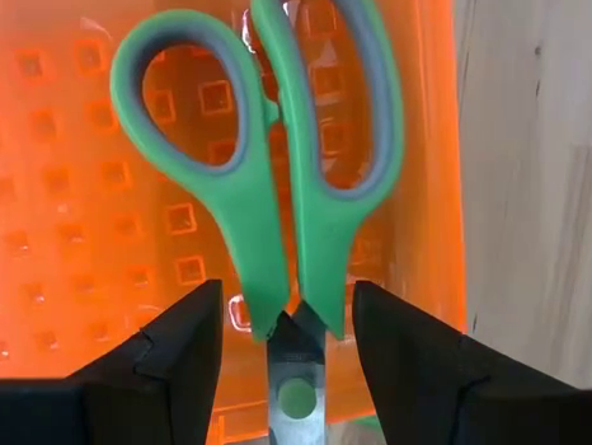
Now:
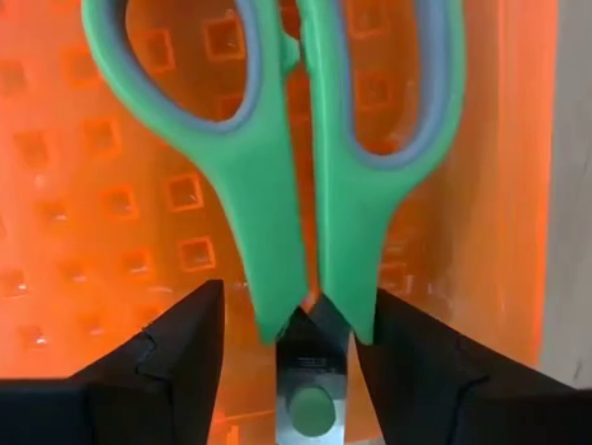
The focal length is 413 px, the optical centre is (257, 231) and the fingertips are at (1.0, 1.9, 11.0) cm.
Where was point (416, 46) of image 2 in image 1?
[367, 103]
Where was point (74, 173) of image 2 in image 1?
[89, 203]
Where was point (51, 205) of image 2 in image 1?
[68, 229]
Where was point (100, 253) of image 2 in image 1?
[109, 269]
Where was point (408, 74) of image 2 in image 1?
[361, 125]
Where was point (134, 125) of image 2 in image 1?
[142, 165]
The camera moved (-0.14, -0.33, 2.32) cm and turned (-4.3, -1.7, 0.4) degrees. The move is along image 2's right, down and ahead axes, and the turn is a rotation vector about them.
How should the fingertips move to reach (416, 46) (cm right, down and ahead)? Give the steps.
In image 1: (367, 103)
Lens distortion: small
Without the rotation = (367, 103) rotated by (4.3, 1.7, -0.4) degrees = (382, 66)
Parallax in x = 382 - 416 = -34 px
Pixels from centre = 382 - 257 = 125 px
Depth = (focal length * move right - pixels from centre * move ahead) / parallax = (413 * (-0.14) - 125 * 2.32) / (-34) = (-57.82 - 290) / (-34) = -347.82 / (-34) = 10.2 cm
Right of the camera = (x - centre x) * depth / focal length = (416 - 257) * 10.2 / 413 = 3.9 cm
Down from the camera = (y - centre y) * depth / focal length = (46 - 231) * 10.2 / 413 = -4.6 cm
Offset = (right, down, depth) - fingertips = (3.9, -4.6, 10.2) - (1.0, 1.9, 11.0) = (2.9, -6.5, -0.8) cm
Would closing now pinch that exact spot? no
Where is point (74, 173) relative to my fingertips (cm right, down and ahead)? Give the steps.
In image 1: (89, 203)
Lens distortion: small
Without the rotation = (89, 203) rotated by (4.3, 1.7, -0.4) degrees = (102, 173)
Parallax in x = 102 - 74 = 28 px
Pixels from centre = 102 - 257 = -155 px
Depth = (focal length * move right - pixels from centre * move ahead) / parallax = (413 * (-0.14) - (-155) * 2.32) / 28 = (-57.82 - (-359.6)) / 28 = 301.78 / 28 = 10.8 cm
Right of the camera = (x - centre x) * depth / focal length = (74 - 257) * 10.8 / 413 = -4.8 cm
Down from the camera = (y - centre y) * depth / focal length = (173 - 231) * 10.8 / 413 = -1.5 cm
Offset = (right, down, depth) - fingertips = (-4.8, -1.5, 10.8) - (1.0, 1.9, 11.0) = (-5.8, -3.4, -0.2) cm
Would closing now pinch that exact spot? no
